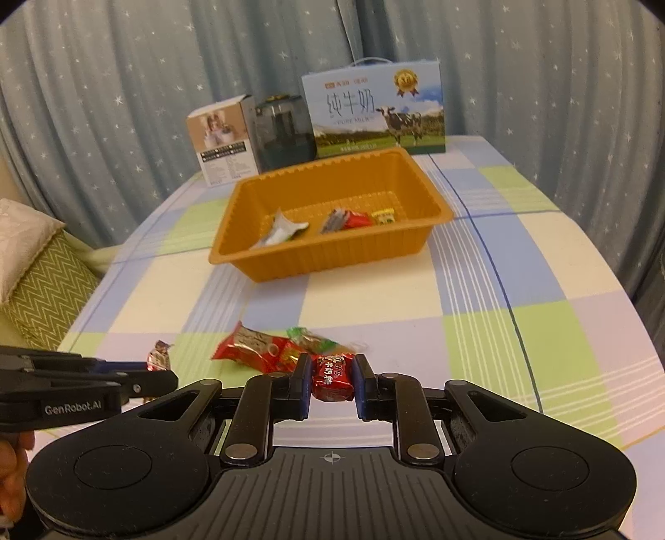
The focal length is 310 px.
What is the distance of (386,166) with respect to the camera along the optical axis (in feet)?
1.49

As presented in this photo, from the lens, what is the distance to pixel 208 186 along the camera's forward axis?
26.39 inches

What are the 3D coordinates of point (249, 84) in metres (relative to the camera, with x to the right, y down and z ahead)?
(-0.225, -0.553, 0.697)

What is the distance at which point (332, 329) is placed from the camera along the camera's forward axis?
30.5cm

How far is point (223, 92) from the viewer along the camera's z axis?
71.0 cm

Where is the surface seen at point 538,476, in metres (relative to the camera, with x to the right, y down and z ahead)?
(0.040, 0.037, 0.042)

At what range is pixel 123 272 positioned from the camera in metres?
0.47

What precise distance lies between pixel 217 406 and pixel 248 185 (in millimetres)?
438

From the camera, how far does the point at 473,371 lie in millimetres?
240

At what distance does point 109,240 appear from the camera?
109.1 cm

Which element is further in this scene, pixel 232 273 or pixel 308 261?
pixel 232 273

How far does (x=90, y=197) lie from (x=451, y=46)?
133.7 centimetres

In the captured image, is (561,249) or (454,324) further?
(561,249)

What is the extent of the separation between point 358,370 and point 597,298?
0.32 metres

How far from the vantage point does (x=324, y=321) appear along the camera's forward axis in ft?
1.03

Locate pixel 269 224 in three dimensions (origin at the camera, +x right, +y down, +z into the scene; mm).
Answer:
(-97, -98, 471)

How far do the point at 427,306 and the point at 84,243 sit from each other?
1.45 meters

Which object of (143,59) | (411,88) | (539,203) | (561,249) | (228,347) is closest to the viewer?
(228,347)

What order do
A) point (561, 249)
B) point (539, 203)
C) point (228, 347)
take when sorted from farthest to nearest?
1. point (539, 203)
2. point (561, 249)
3. point (228, 347)

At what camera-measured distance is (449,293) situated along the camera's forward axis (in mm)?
309

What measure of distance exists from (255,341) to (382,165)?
13.06 inches

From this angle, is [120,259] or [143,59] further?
[143,59]

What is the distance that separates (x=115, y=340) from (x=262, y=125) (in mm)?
490
